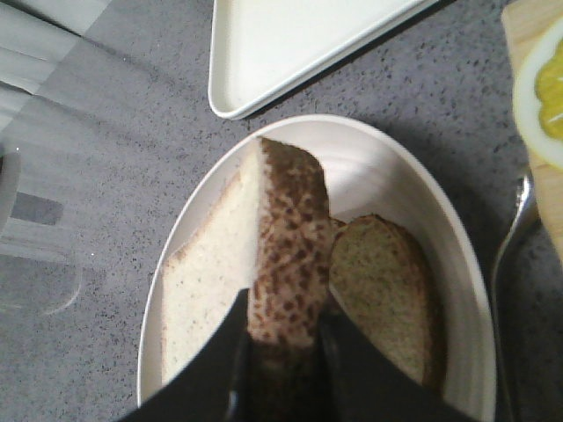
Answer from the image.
fingertip distance (the bread at (382, 283)) - 4.7 cm
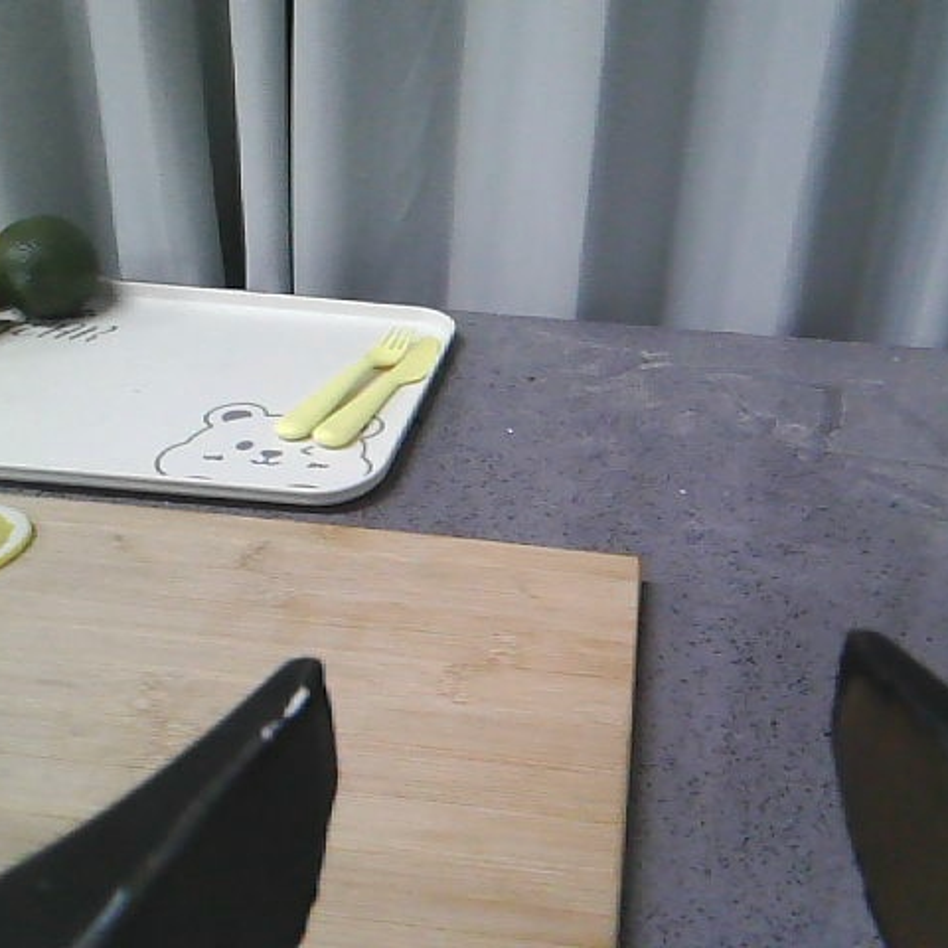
fingertip distance (the cutting board at (480, 660)) - 27.5 cm
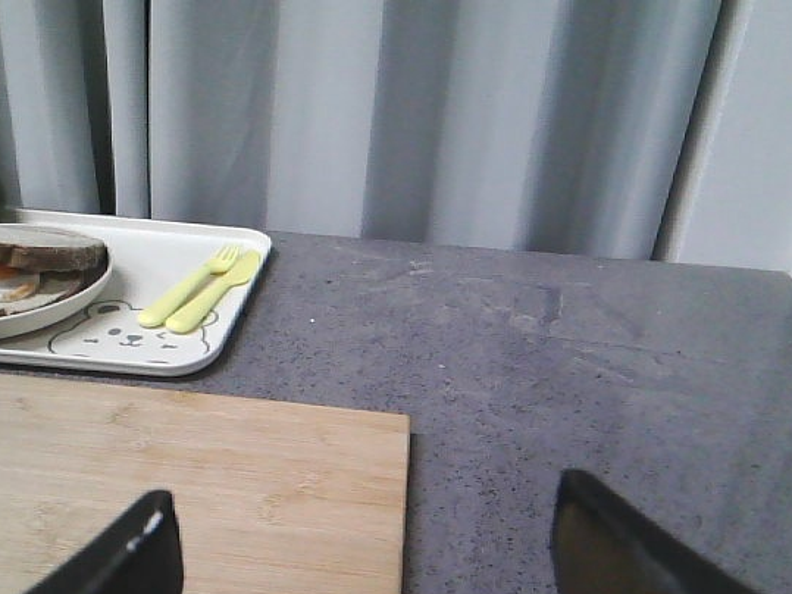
fingertip distance (the cutting board at (290, 491)) - 27.4 cm
